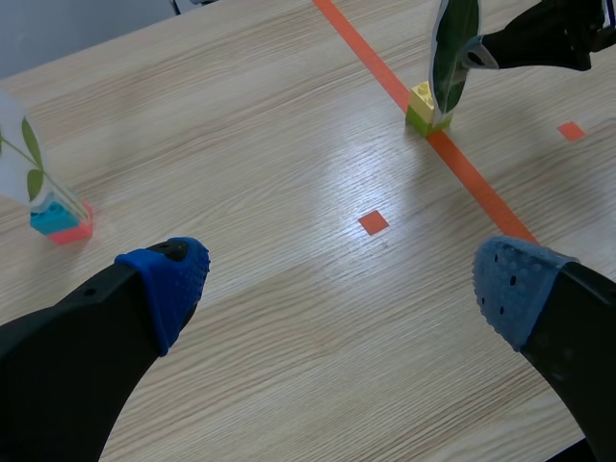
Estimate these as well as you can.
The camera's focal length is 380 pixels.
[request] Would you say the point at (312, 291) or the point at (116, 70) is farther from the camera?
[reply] point at (116, 70)
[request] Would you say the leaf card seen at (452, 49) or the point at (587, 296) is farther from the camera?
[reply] leaf card seen at (452, 49)
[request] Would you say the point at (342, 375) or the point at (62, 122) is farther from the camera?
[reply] point at (62, 122)
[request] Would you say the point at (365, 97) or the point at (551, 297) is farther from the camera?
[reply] point at (365, 97)
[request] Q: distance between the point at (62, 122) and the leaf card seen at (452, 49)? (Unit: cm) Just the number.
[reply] 41.2
